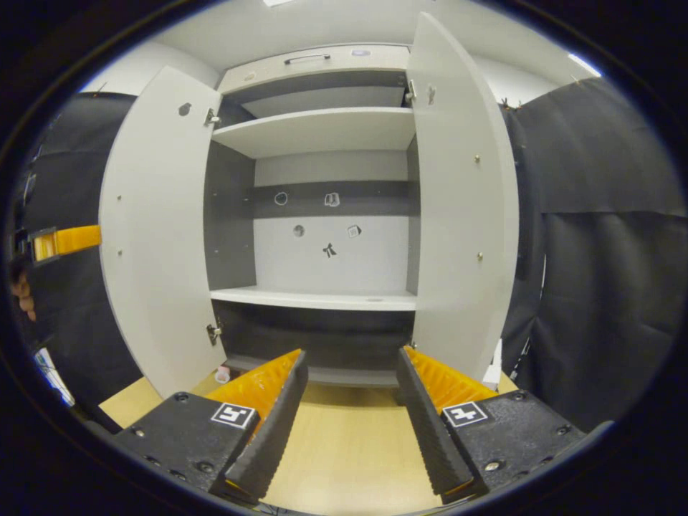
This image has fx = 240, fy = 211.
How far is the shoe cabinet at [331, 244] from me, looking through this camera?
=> approximately 71.5 centimetres
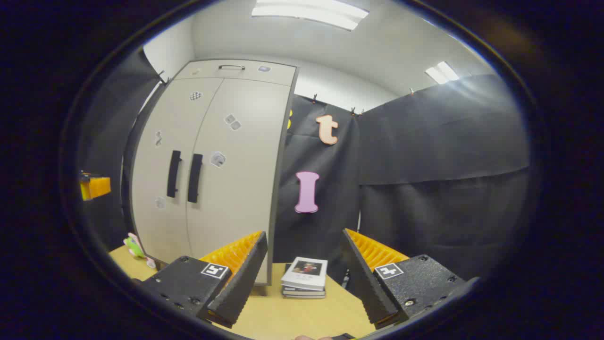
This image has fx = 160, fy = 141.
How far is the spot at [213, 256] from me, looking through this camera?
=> approximately 8.1 centimetres
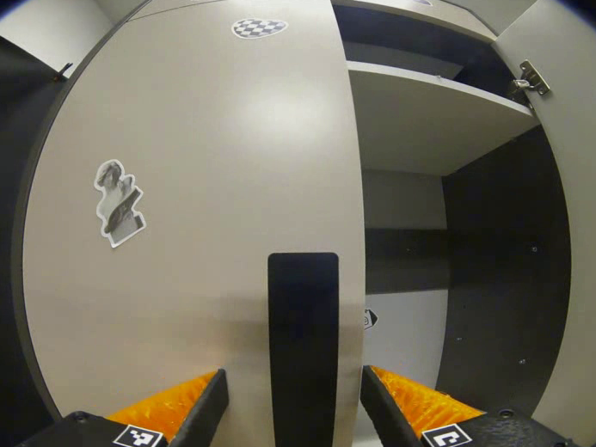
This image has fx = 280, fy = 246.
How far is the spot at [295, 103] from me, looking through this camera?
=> approximately 16.7 centimetres
